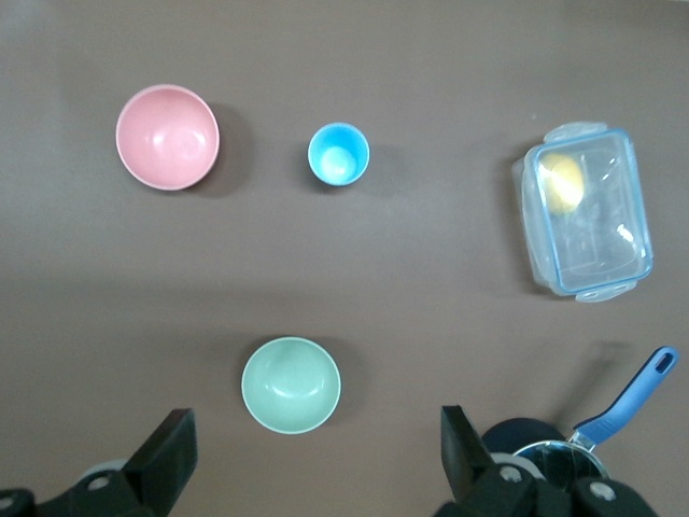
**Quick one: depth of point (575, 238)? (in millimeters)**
556 millimeters

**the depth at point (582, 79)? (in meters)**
0.598 meters

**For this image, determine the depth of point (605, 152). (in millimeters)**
571 millimeters

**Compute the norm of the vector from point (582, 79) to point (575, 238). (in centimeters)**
24.0 centimeters

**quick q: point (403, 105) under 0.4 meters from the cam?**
no

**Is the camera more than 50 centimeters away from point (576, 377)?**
yes

